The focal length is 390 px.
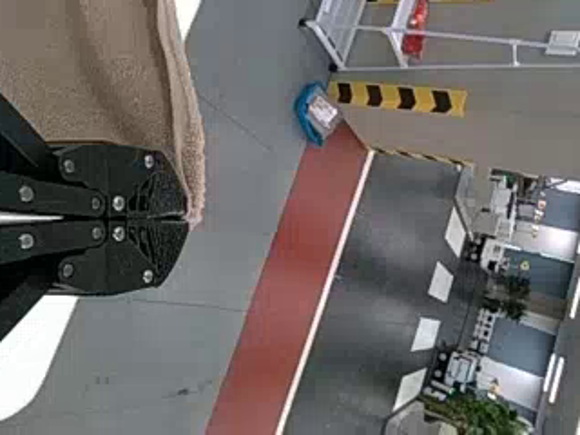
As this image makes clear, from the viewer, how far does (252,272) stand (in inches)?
83.27

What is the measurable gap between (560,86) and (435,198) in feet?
11.616

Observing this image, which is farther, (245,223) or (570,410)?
(570,410)

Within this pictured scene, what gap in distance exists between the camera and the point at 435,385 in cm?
821.4

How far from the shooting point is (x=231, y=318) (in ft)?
6.713

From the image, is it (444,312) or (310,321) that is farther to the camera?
(444,312)

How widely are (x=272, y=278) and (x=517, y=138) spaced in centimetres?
153.9

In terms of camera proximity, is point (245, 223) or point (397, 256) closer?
point (245, 223)

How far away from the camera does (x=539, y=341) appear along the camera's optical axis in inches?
436.26

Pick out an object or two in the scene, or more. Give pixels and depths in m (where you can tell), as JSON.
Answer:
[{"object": "blue box", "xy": [314, 113], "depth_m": 2.109}, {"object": "towel", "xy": [84, 73]}]

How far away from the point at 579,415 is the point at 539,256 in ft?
17.627

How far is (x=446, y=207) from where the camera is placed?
5826mm

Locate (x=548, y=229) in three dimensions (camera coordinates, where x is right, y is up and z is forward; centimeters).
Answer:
(735.1, -33.9, 1062.0)

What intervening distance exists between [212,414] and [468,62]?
227.1 centimetres

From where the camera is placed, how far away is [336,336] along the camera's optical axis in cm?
328.0

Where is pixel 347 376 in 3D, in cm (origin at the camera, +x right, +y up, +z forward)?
(54.9, -151.5, 372.3)

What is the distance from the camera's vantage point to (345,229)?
9.741 feet

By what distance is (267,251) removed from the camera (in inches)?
85.76
